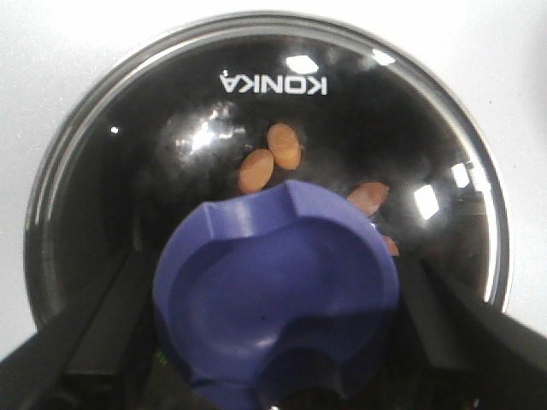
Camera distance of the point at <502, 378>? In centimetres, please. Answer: 7.5
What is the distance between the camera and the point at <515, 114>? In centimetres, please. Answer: 24.6
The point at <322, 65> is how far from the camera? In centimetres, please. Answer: 16.5
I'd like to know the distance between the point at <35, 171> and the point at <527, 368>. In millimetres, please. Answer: 245
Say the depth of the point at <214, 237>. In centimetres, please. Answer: 8.4
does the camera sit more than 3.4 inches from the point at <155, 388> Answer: Yes.
